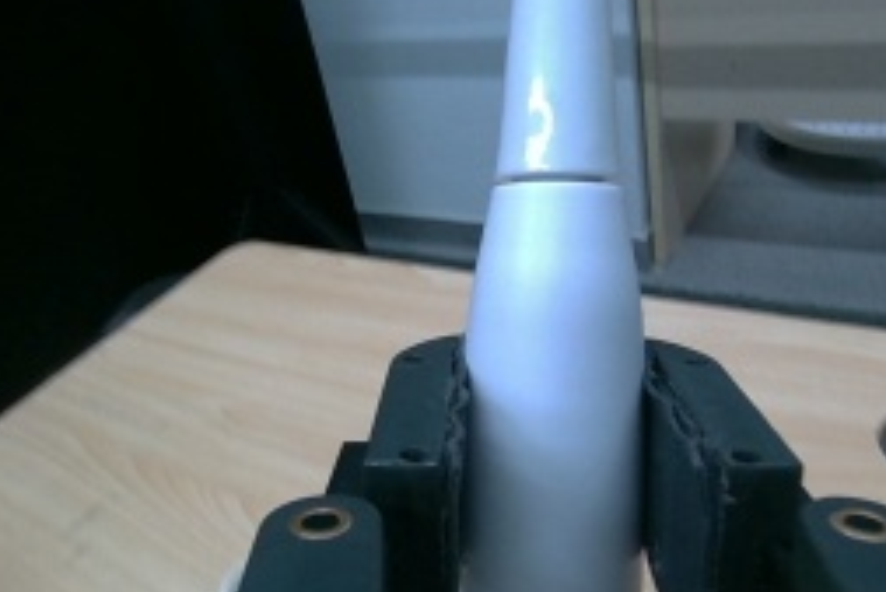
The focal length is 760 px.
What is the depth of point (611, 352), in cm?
9.2
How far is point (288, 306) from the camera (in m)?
0.57
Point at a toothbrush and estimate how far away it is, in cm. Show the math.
Pixel: (555, 341)
Endpoints: (466, 351), (641, 356)
Size in the image = sqrt((641 - 466)^2 + (356 - 351)^2) = 175 px
Actual size ≈ 2.2 cm
Depth = focal length * actual size / size in the image = 760 * 2.2 / 175 = 9.6 cm
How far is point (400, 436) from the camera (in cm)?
7.9
